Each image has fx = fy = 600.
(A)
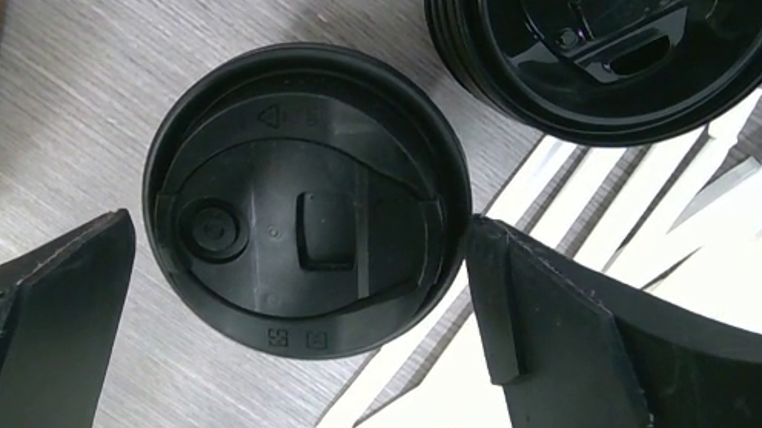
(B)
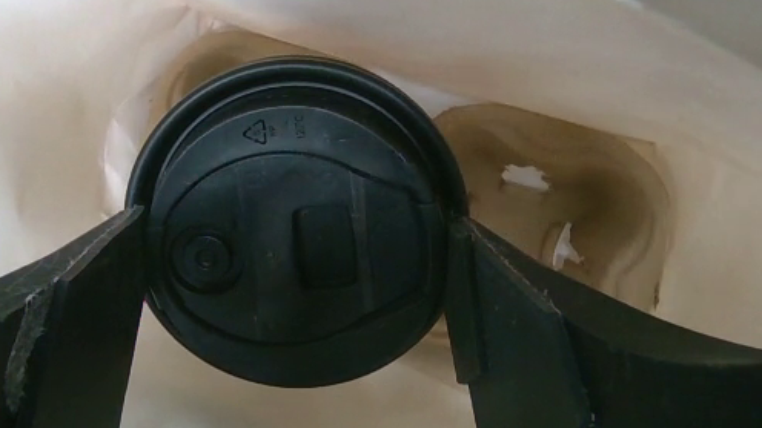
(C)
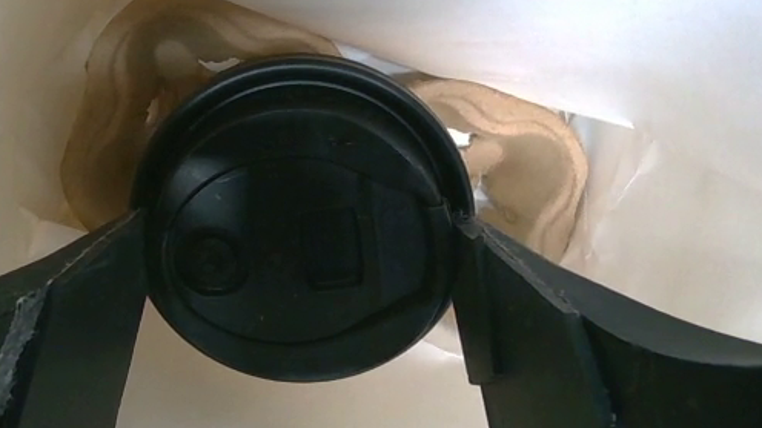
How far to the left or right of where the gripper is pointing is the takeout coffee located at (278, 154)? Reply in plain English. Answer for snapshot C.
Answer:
0.4 cm to the left, approximately.
